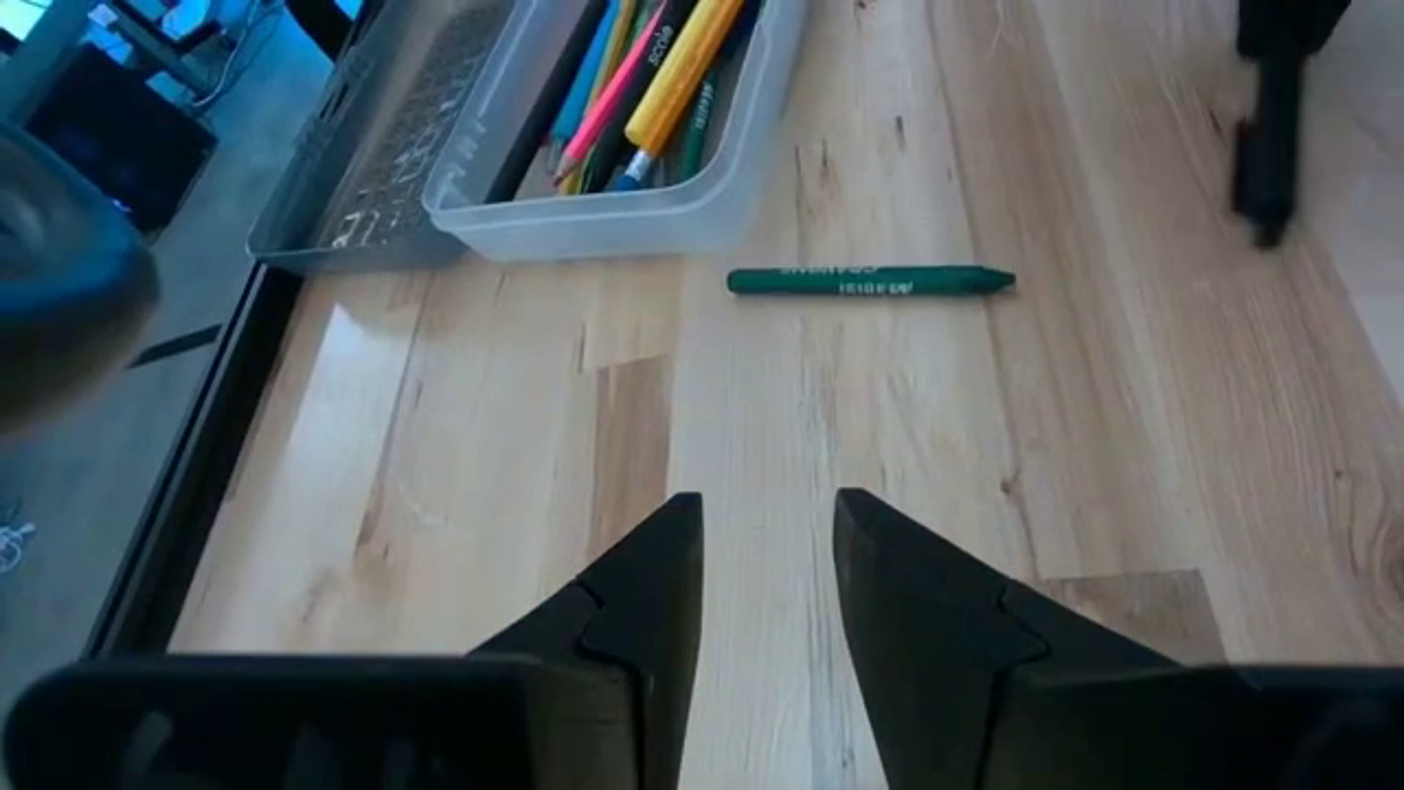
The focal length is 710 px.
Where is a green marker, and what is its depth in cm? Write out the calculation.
Position in the image: (889, 281)
Endpoints: (727, 280), (1014, 280)
Apparent size = 1014 - 727 = 287 px
Real size ≈ 8.8 cm
Depth = focal length * real size / apparent size = 710 * 8.8 / 287 = 21.8 cm
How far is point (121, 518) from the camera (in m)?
1.895
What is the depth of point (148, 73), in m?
2.851
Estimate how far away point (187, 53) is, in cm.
298.0
